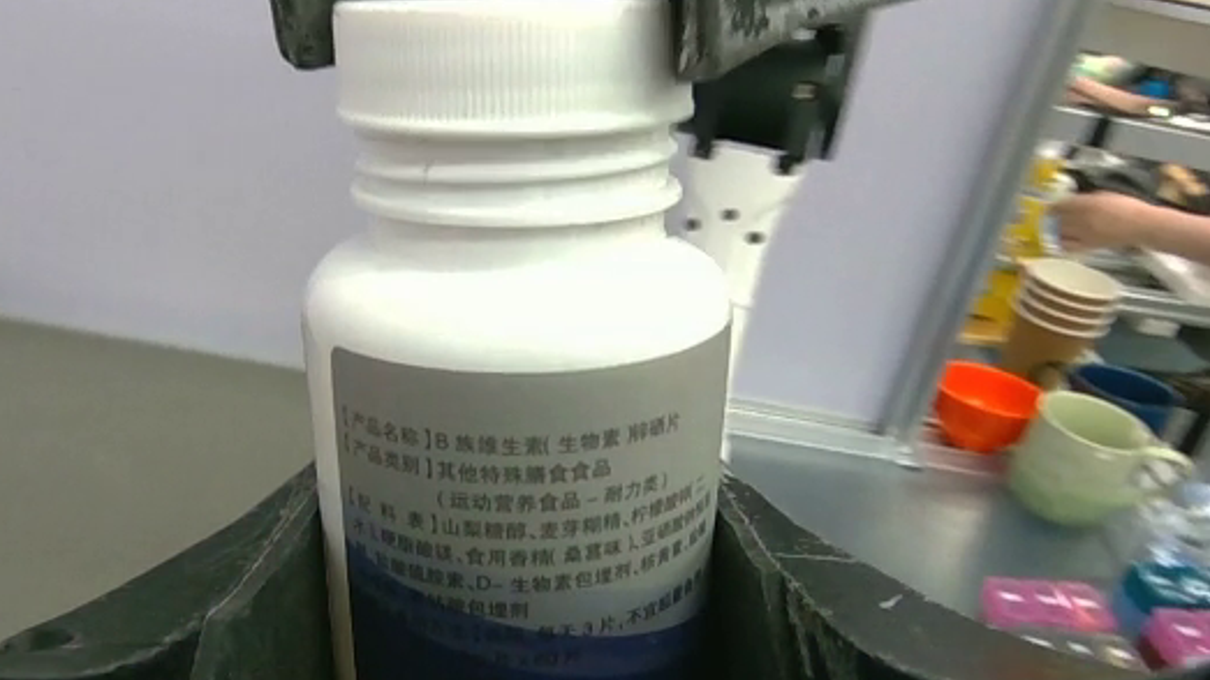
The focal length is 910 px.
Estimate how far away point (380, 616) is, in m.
0.10
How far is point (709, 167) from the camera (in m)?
0.51
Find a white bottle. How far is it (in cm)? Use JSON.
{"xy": [519, 343], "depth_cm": 8.7}
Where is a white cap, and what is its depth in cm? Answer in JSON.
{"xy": [443, 65], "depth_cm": 8.3}
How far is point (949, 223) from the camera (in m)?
0.77
